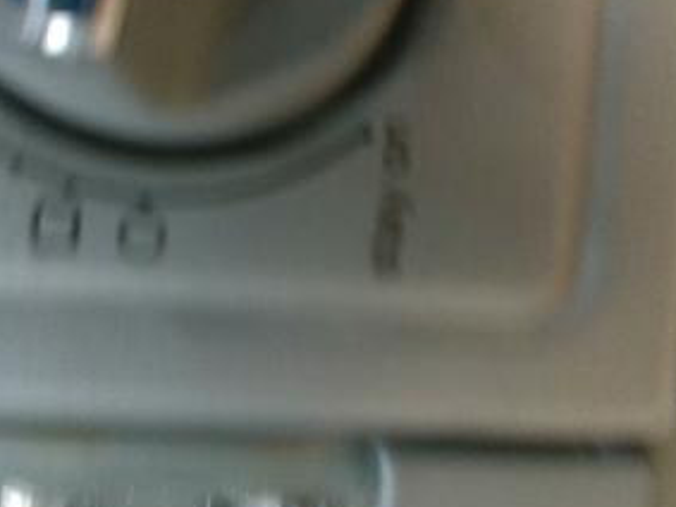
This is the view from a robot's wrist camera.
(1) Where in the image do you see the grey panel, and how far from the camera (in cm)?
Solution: x=302, y=257, 5.4 cm
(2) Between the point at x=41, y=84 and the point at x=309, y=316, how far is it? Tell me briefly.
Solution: approx 2.4 cm
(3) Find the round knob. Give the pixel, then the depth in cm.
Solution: x=194, y=41, 4.4 cm
